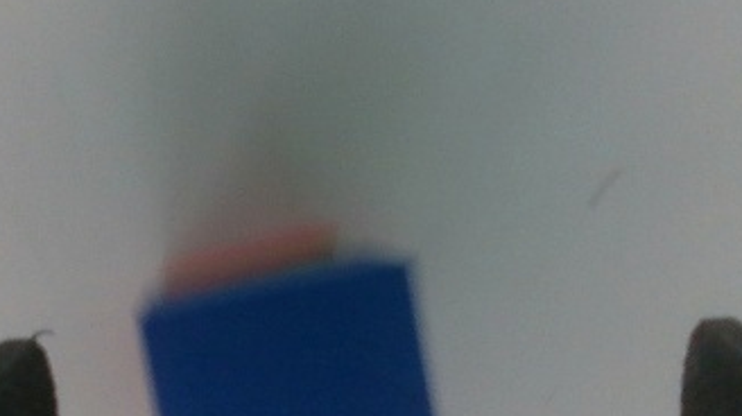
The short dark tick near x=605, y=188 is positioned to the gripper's right.
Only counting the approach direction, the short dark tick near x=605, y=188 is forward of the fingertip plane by 215 mm.
